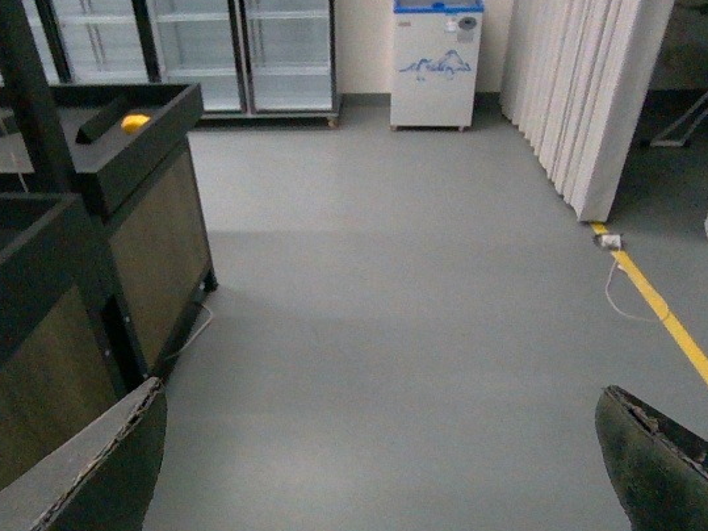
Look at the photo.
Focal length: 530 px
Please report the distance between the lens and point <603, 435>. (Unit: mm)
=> 99 mm
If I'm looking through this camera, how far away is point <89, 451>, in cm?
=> 7.5 cm
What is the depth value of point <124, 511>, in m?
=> 0.080 m
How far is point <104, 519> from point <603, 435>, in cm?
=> 8.8 cm
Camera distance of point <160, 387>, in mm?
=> 98 mm
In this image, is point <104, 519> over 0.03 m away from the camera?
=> Yes
